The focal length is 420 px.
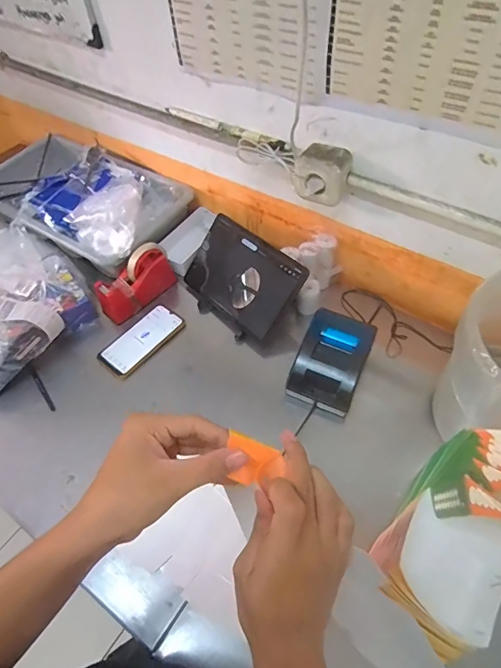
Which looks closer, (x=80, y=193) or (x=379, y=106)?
(x=379, y=106)

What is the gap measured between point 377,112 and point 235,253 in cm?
35.2

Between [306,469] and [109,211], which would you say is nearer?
[306,469]

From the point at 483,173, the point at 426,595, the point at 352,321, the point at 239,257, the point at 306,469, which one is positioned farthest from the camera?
the point at 239,257

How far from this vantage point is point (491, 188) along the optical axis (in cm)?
58.5

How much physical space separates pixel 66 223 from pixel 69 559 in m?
0.77

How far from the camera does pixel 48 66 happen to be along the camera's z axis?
95.6cm

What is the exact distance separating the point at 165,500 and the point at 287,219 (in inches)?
26.64

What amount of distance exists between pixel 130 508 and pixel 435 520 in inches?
16.61

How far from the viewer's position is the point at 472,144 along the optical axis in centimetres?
56.2

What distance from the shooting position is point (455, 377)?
61.9 centimetres

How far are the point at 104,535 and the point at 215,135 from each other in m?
0.71

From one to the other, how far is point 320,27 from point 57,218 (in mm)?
652

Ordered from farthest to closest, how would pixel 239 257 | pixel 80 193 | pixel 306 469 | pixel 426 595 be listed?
pixel 80 193 > pixel 239 257 > pixel 426 595 > pixel 306 469

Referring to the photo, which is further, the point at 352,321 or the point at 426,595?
the point at 352,321

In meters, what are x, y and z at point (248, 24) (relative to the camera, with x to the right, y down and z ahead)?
(-0.003, -0.450, 0.613)

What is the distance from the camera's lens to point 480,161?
570mm

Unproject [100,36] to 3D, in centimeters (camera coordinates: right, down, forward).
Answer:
(-28.5, -56.5, 80.1)

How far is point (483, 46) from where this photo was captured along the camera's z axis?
0.48m

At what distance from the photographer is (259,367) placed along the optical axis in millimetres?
948

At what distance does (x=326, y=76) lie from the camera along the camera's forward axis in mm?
604

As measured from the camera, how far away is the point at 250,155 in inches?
29.68

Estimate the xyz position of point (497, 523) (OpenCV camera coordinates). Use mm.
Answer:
(300, 231, 512)
